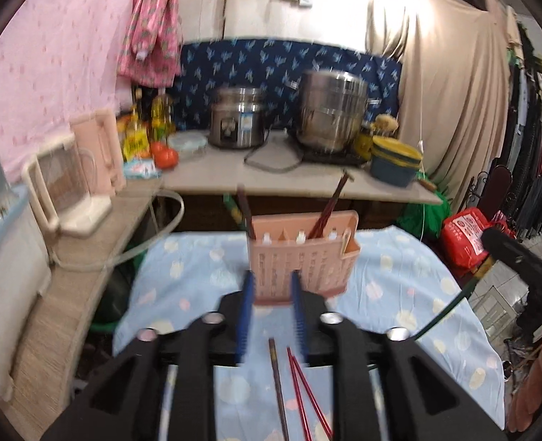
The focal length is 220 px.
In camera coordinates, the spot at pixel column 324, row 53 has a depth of 850 mm.
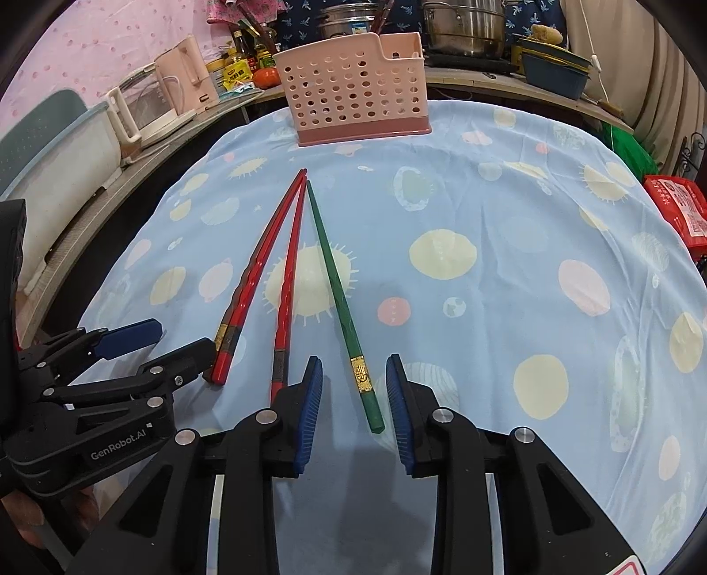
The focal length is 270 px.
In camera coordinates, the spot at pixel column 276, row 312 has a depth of 173 mm.
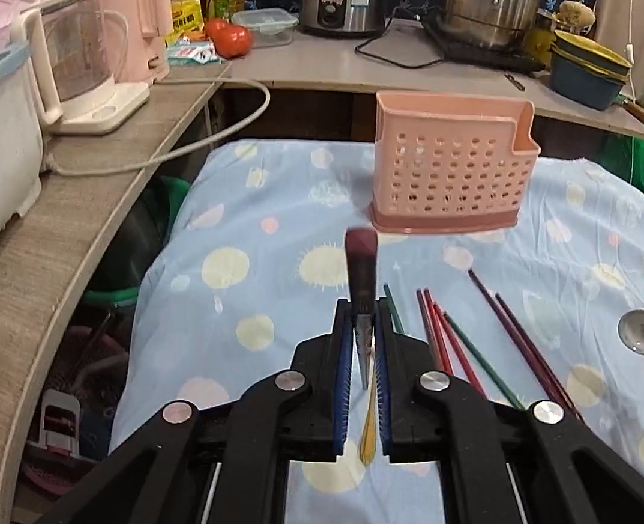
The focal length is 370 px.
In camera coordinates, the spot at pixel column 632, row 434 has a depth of 227 mm.
